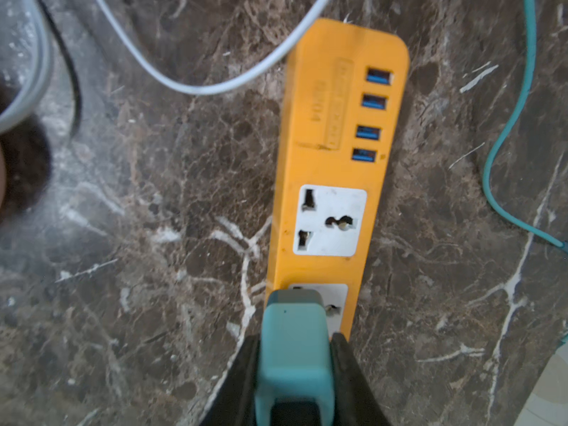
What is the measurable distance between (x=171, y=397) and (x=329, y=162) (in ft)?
0.621

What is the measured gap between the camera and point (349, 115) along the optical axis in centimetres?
10.2

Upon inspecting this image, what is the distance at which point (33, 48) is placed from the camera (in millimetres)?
107

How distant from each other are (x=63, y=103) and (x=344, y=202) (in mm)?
138

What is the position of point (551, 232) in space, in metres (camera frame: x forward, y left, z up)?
(0.179, -0.214, -0.015)

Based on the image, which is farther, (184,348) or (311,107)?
(184,348)

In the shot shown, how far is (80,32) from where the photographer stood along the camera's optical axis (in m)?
0.107

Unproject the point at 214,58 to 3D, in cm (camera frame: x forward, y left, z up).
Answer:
(11.6, 3.3, 7.0)

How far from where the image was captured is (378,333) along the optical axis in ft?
0.608

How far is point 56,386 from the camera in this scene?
0.523 ft

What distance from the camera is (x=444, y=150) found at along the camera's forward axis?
0.479 feet

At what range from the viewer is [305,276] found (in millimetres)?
122

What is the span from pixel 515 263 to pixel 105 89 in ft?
0.969

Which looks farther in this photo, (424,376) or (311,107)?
(424,376)

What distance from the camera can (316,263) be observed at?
0.397 ft

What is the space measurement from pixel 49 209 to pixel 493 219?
0.910 feet

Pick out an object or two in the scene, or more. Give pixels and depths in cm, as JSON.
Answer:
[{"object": "orange power strip", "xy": [338, 166], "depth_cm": 10.9}, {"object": "teal plastic charger plug", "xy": [294, 320], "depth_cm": 9.1}]

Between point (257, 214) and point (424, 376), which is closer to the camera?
point (257, 214)
